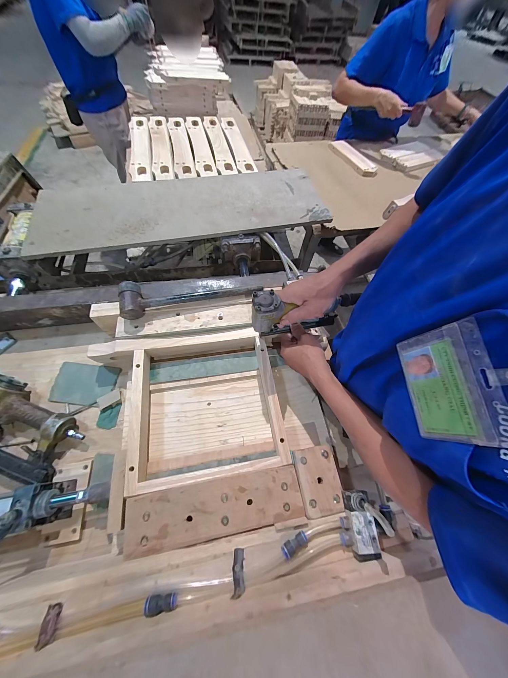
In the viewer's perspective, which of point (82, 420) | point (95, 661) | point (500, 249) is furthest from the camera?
point (82, 420)

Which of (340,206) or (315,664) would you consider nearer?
(315,664)

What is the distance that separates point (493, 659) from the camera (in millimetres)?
258

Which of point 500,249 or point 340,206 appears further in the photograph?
point 340,206

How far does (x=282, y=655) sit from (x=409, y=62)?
70.10 inches

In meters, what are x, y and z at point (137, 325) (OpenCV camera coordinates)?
(-0.268, -0.031, 0.513)

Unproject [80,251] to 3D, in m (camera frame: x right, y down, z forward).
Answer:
(-0.444, -0.223, 0.572)

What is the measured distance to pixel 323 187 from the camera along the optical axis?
1.007 m

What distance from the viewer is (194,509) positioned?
36.4 centimetres

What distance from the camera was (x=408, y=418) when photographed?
0.253m

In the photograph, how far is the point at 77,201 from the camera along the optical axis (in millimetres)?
657

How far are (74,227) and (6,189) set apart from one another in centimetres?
157.0

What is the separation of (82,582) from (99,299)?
0.501 m

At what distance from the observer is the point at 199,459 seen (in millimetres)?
440

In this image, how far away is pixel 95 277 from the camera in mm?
653

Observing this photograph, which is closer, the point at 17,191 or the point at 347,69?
the point at 347,69

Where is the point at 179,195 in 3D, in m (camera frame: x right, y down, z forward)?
(-0.229, -0.441, 0.687)

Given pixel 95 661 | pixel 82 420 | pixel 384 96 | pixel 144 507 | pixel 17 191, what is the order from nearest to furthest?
pixel 95 661 < pixel 144 507 < pixel 82 420 < pixel 384 96 < pixel 17 191

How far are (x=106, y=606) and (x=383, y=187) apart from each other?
1.499 m

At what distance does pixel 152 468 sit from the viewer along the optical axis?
42.8cm

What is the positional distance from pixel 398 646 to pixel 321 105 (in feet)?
8.693

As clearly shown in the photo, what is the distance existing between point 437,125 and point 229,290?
1.616m

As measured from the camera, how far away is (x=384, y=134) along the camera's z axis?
1.209 m
